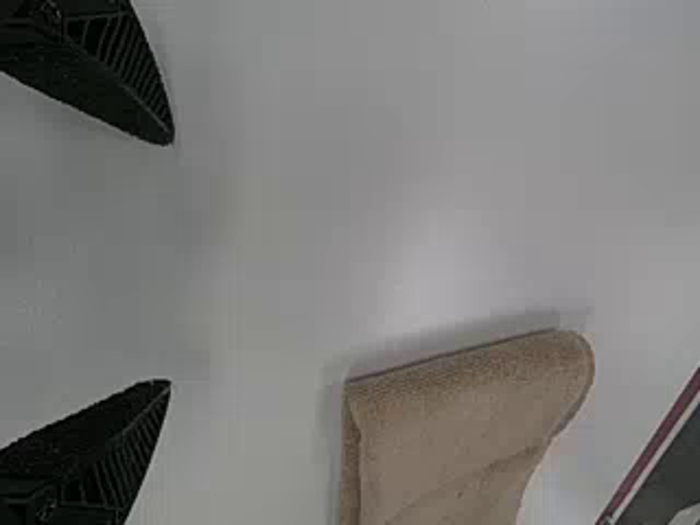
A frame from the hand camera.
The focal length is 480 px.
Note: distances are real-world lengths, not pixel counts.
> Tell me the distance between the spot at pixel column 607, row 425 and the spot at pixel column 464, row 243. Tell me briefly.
Straight line: 31.3 centimetres.
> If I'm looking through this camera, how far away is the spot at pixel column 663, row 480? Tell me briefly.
About 317.0 centimetres.
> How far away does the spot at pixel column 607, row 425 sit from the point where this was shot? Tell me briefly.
Estimated at 45.2 centimetres.
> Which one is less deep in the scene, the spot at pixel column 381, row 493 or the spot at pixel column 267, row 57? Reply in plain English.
The spot at pixel column 267, row 57, by the look of it.
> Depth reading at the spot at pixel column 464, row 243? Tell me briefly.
Roughly 26.5 centimetres from the viewpoint.
